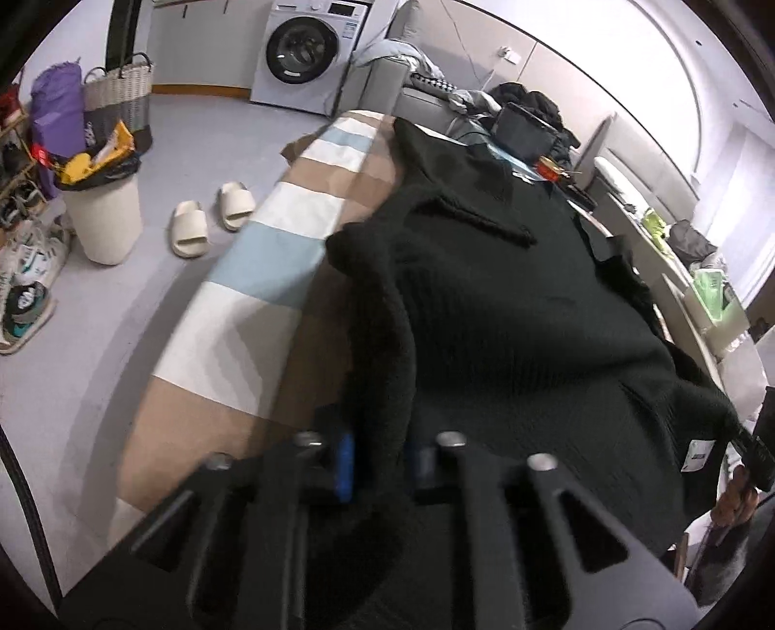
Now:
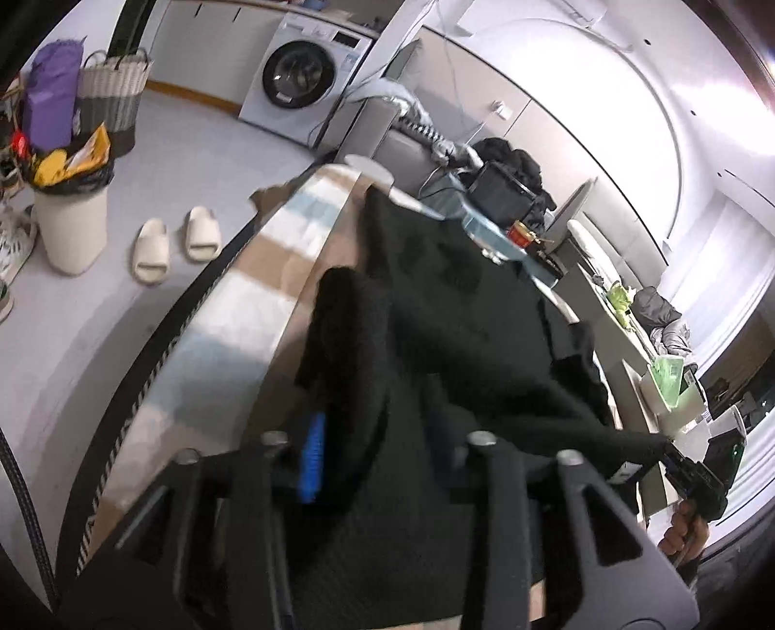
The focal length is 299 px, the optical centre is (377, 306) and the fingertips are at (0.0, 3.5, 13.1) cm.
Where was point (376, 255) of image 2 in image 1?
[412, 166]
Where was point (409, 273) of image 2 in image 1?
[444, 179]
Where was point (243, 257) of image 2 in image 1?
[288, 176]
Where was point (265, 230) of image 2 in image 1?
[305, 155]
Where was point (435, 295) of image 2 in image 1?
[473, 195]
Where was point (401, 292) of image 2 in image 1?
[441, 190]
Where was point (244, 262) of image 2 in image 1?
[291, 178]
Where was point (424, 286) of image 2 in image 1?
[460, 189]
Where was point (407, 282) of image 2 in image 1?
[444, 185]
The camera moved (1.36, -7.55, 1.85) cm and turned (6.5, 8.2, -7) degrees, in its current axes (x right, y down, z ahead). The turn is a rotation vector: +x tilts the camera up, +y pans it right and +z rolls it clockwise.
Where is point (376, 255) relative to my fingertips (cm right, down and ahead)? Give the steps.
Match in image 1: (412, 166)
Lens distortion: too large to triangulate
Depth: about 35.4 cm
Right of the camera = (x - centre x) * depth / focal length = (376 - 377) * 35.4 / 299 = -0.1 cm
Down from the camera = (y - centre y) * depth / focal length = (255 - 306) * 35.4 / 299 = -6.0 cm
From the fingertips = (right, down, depth) - fingertips = (-0.1, -6.0, 35.4) - (0.0, 3.5, 13.1) = (-0.1, -9.5, 22.3) cm
Would the fingertips close on that exact spot? no
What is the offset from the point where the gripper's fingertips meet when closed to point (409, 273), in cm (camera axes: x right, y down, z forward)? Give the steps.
Match in image 1: (444, 179)
Lens distortion: too large to triangulate
Depth: about 36.2 cm
Right of the camera = (x - centre x) * depth / focal length = (409 - 377) * 36.2 / 299 = 3.9 cm
Down from the camera = (y - centre y) * depth / focal length = (273 - 306) * 36.2 / 299 = -4.0 cm
From the fingertips = (right, down, depth) - fingertips = (3.9, -4.0, 36.2) - (0.0, 3.5, 13.1) = (3.9, -7.5, 23.1) cm
Would the fingertips close on that exact spot? no
